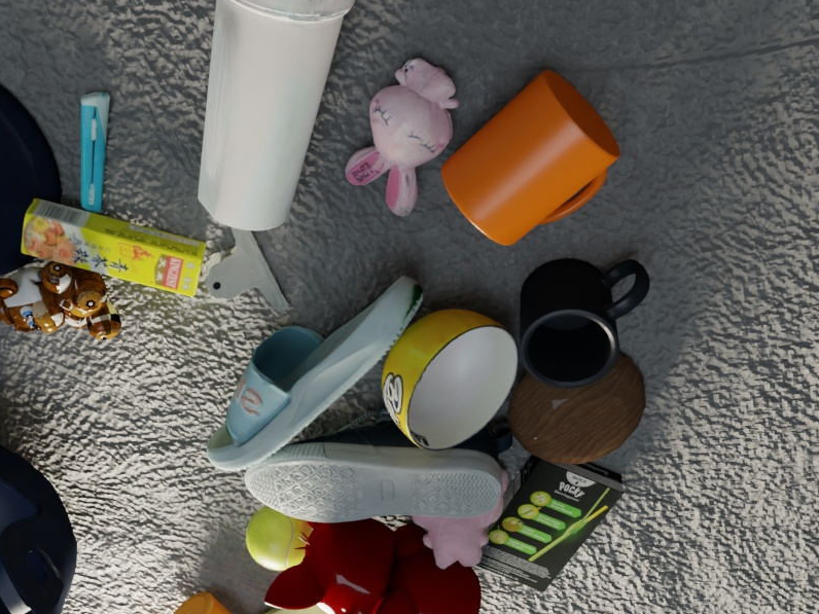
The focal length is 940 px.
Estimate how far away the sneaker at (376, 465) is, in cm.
83.6
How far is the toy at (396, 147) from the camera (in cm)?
68.6
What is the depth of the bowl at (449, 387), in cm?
76.9
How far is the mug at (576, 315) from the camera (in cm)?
71.8
